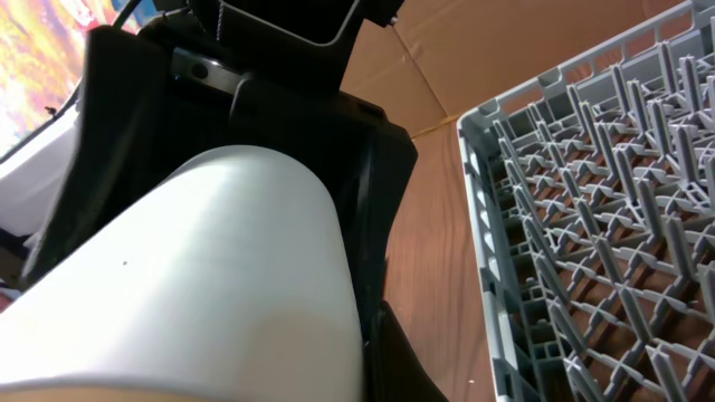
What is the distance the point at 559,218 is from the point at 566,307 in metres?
0.13

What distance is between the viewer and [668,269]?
0.35 meters

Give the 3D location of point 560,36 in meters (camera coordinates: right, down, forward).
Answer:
(0.388, -0.307, 0.677)

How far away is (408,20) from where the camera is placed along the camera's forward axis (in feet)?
2.31

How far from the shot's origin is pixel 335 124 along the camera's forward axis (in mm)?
135

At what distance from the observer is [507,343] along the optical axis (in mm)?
331

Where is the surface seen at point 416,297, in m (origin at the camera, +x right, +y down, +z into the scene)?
(0.091, 0.144, 0.530)

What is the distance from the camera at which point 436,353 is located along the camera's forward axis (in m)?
0.45

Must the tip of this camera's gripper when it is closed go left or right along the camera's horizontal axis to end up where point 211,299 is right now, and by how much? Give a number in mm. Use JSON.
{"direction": "left", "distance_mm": 23}

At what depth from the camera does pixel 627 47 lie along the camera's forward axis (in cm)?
50.5

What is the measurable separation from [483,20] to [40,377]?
784 mm

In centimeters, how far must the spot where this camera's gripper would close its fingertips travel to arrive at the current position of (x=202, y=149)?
8.6

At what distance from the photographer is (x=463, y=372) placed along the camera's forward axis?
1.347 ft

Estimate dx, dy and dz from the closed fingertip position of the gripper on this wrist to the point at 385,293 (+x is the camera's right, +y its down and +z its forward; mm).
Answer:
(50, 113, 478)

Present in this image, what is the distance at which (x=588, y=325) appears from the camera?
14.15 inches

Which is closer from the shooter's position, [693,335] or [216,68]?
[216,68]

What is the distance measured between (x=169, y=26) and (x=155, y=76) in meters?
0.03

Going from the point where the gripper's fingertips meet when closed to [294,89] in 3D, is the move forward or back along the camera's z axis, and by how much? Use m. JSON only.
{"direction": "forward", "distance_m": 0.034}

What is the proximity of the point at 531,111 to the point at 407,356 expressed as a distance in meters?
0.61

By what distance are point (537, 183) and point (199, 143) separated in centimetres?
49.4

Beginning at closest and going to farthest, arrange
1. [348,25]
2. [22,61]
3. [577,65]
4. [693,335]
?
[348,25] → [693,335] → [577,65] → [22,61]

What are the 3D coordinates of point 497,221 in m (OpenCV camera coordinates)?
(0.192, 0.030, 0.485)

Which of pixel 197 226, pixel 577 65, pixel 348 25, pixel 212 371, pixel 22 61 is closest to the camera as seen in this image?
pixel 212 371

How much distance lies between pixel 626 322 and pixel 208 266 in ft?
1.36

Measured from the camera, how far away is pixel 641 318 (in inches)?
11.68

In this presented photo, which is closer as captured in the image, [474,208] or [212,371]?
[212,371]

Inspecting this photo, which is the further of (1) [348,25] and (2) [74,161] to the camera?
(1) [348,25]
